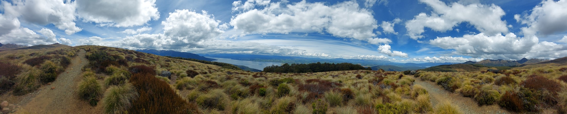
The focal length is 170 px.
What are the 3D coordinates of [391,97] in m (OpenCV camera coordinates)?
(4.95, 1.87, 7.72)

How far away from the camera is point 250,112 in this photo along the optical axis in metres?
5.43

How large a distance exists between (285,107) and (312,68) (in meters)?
62.9

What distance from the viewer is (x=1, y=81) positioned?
255 inches

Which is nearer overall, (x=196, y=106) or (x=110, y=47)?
(x=196, y=106)

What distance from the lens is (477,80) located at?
9617mm

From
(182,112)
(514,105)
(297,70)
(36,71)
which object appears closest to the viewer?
(182,112)

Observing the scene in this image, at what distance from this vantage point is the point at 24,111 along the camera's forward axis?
5.43 m

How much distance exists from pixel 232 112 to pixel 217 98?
127cm

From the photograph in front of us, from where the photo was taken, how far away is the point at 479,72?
48.5ft

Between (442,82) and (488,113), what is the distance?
5428mm

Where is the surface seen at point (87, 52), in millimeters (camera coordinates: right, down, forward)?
(-25736, -610, 22250)

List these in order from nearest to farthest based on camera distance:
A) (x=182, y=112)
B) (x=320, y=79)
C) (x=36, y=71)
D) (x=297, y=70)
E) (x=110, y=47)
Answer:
(x=182, y=112) < (x=36, y=71) < (x=320, y=79) < (x=110, y=47) < (x=297, y=70)

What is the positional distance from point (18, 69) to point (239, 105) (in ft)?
36.4

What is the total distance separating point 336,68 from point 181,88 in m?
58.7

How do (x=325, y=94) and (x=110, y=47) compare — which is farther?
(x=110, y=47)

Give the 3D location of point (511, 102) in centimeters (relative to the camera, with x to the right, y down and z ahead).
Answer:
(781, 156, 580)

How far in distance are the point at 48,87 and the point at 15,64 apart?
3518 mm

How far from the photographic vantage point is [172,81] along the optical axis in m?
12.2

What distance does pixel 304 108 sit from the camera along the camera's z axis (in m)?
5.77

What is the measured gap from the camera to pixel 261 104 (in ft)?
21.8

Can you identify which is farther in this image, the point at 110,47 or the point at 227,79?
the point at 110,47

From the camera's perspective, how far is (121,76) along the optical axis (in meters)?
8.55
